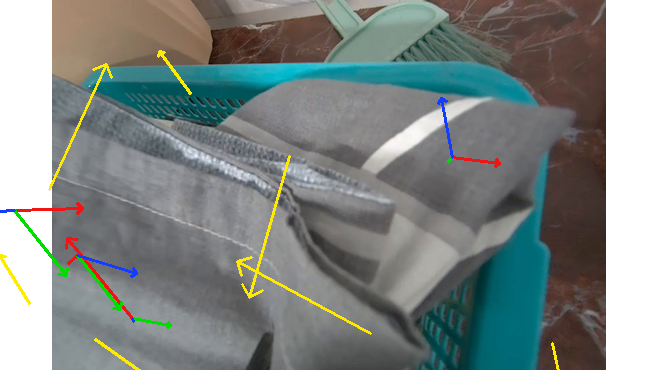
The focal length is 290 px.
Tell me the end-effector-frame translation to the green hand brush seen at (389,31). Right: 72mm, up: 83mm, forward: 226mm
